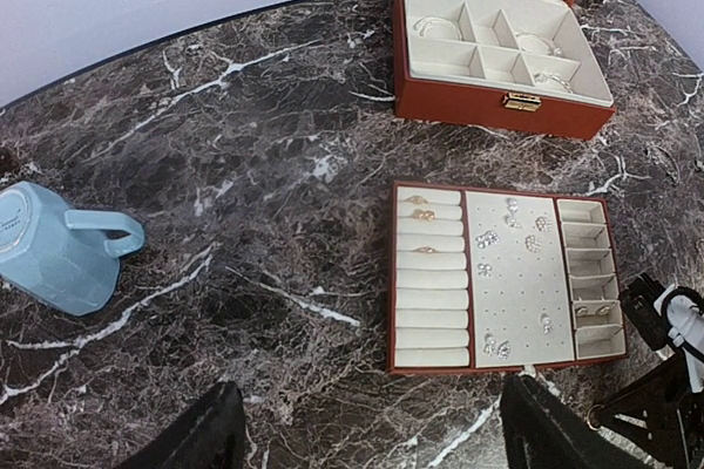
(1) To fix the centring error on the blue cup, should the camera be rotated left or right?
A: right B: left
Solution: B: left
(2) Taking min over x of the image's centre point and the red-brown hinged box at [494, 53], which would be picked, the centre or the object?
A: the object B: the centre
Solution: B: the centre
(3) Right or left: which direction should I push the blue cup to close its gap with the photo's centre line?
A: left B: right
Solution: B: right
